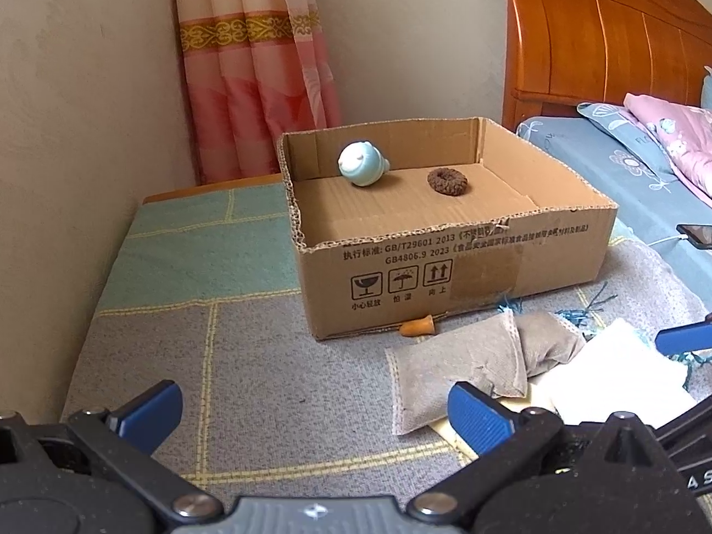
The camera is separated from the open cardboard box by 26.1 cm.
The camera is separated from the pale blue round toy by 40.5 cm.
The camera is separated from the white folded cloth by 20.6 cm.
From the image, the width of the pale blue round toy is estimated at 5.0 cm.
